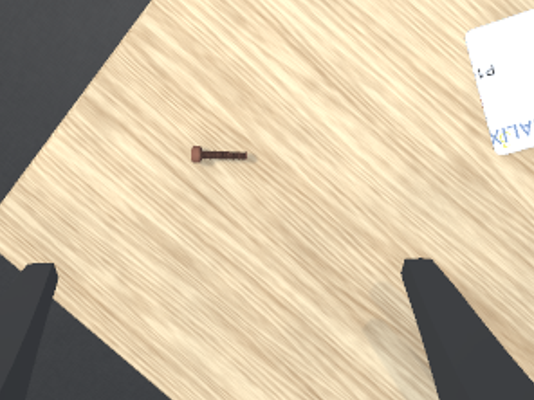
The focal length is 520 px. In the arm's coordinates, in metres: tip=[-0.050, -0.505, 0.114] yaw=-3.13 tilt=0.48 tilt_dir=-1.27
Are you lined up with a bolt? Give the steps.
Bolt: at (224, 155)
Spot straight below the gripper: (262, 175)
Error right in the image ≈ -0.016 m
Error up in the image ≈ 0.010 m
Image right, in the arm's axes = (cos(yaw), sin(yaw)) = (cos(-3.13), sin(-3.13)) = (-1.000, -0.012)
Image up, in the arm's axes = (-sin(yaw), cos(yaw)) = (0.012, -1.000)
Move = error right × image right + error up × image up = -0.016 × (-1.000, -0.012) + 0.010 × (0.012, -1.000) = (0.016, -0.010) m
Goal = tip + move = (-0.050, -0.505) + (0.016, -0.010) = (-0.034, -0.515) m
Distance to move = √(0.016² + (-0.010)²) = 0.019 m
Lined up (within 0.02 m)? 0.019 < 0.02, so yes
